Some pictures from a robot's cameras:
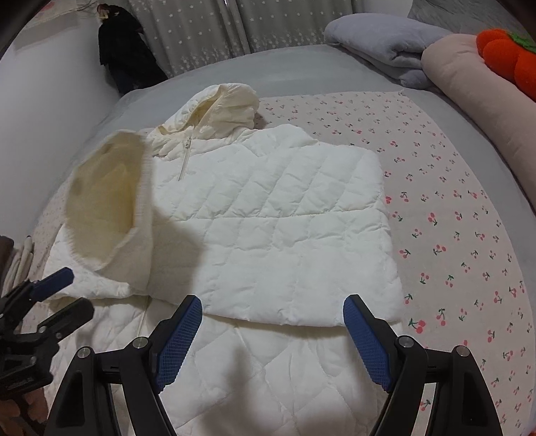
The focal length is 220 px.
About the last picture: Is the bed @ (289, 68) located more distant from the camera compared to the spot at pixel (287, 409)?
Yes.
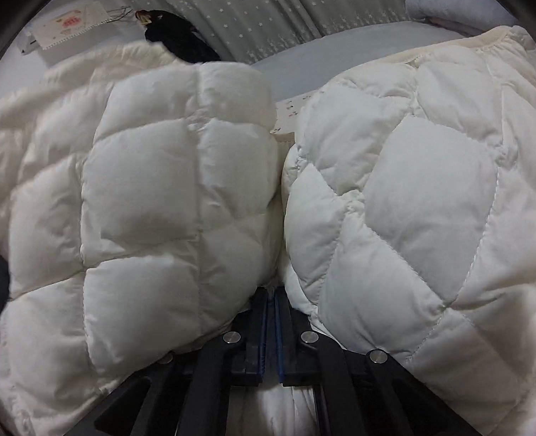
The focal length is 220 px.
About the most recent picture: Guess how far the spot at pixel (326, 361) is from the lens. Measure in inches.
2.2 inches.
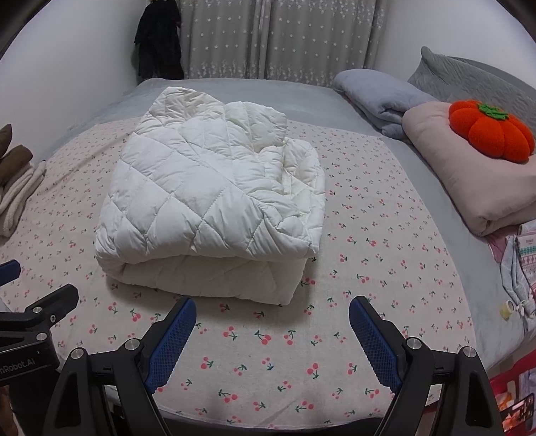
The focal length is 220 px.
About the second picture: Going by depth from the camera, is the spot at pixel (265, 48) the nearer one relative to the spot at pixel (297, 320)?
No.
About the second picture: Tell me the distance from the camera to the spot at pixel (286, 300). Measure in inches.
3.6 inches.
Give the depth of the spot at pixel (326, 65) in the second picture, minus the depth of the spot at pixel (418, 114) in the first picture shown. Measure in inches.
3.3 inches.
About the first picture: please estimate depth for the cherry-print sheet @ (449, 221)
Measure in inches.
7.8 inches.
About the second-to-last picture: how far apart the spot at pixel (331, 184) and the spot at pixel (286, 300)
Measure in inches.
2.1 inches.
